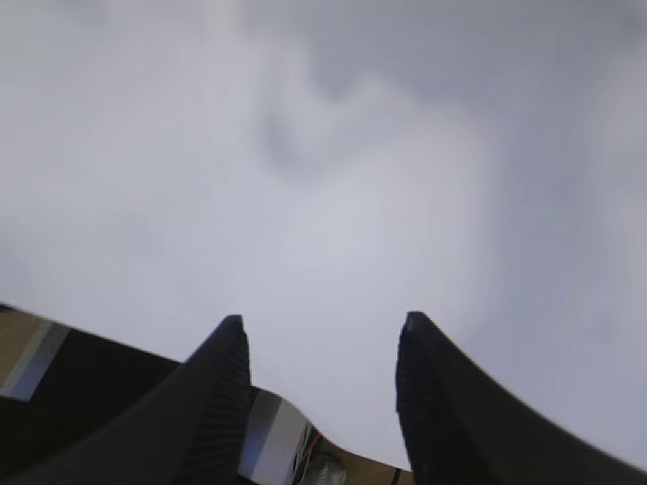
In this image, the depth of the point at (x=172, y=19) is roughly 24.5 cm.
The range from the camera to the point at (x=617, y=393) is 28.1 cm.
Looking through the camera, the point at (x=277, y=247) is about 27.7 cm away.
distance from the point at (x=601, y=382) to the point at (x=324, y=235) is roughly 17.6 cm
